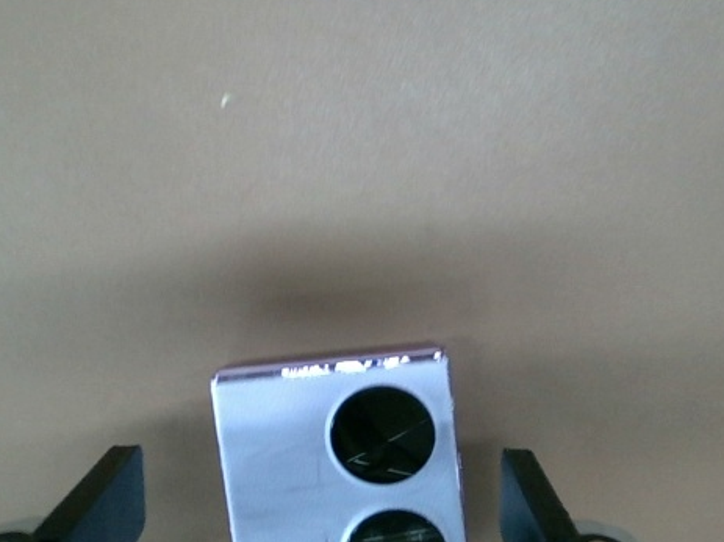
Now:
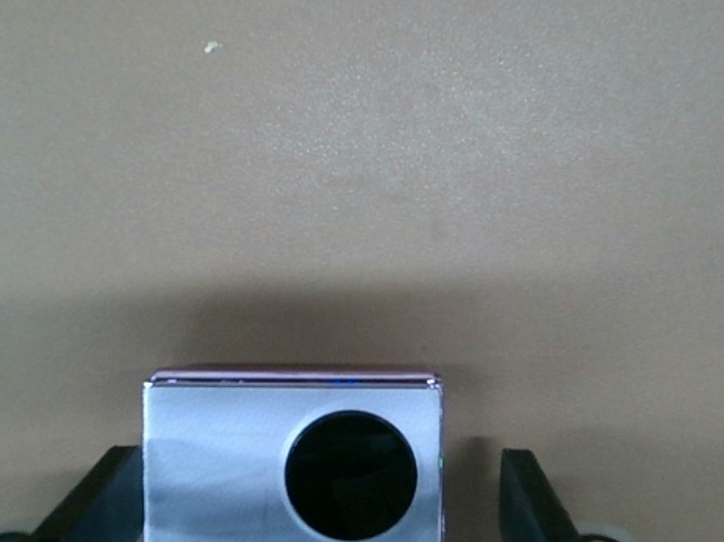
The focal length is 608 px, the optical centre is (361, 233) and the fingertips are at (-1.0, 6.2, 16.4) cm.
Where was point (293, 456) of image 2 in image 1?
[335, 425]
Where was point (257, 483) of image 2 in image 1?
[310, 448]
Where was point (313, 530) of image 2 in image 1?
[357, 480]
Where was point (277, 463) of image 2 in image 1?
[323, 431]
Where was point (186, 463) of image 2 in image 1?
[253, 439]
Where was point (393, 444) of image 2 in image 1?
[413, 407]
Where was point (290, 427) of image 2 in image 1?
[330, 403]
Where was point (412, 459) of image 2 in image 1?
[429, 419]
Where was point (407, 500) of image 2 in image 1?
[429, 449]
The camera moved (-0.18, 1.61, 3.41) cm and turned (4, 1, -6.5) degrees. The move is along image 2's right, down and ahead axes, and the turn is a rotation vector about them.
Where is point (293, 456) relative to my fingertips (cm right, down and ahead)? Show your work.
Same point in image 1: (335, 425)
Lens distortion: small
Corrected for the turn = (335, 425) rotated by (-4, -1, 6.5) degrees = (299, 468)
Parallax in y = 468 − 456 = 12 px
Pixels from centre = 468 − 233 = 235 px
Depth = (focal length × move down − pixels from centre × move ahead) ÷ parallax = (608 × 1.61 − 235 × 3.41) ÷ 12 = (978.88 − 801.35) ÷ 12 = 177.53 ÷ 12 = 14.8 cm
Right of the camera = (x − centre x) × depth ÷ focal length = (293 − 361) × 14.8 ÷ 608 = -1.7 cm
Down from the camera = (y − centre y) × depth ÷ focal length = (456 − 233) × 14.8 ÷ 608 = 5.4 cm
From the fingertips = (right, down, depth) − fingertips = (-1.7, 5.4, 14.8) − (-1.0, 6.2, 16.4) = (-0.7, -0.8, -1.6) cm
Would closing now pinch that exact spot? yes
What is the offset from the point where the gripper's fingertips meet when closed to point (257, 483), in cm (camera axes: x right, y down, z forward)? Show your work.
Same point in image 1: (310, 448)
Lens distortion: small
Corrected for the turn = (310, 448) rotated by (-4, -1, 6.5) degrees = (271, 489)
Parallax in x = 271 − 257 = 14 px
Pixels from centre = 271 − 361 = -90 px
Depth = (focal length × move right − pixels from centre × move ahead) ÷ parallax = (608 × (-0.18) − (-90) × 3.41) ÷ 14 = (-109.44 − (-306.9)) ÷ 14 = 197.46 ÷ 14 = 14.1 cm
Right of the camera = (x − centre x) × depth ÷ focal length = (257 − 361) × 14.1 ÷ 608 = -2.4 cm
Down from the camera = (y − centre y) × depth ÷ focal length = (483 − 233) × 14.1 ÷ 608 = 5.8 cm
From the fingertips = (right, down, depth) − fingertips = (-2.4, 5.8, 14.1) − (-1.0, 6.2, 16.4) = (-1.4, -0.4, -2.3) cm
Would closing now pinch that exact spot? yes
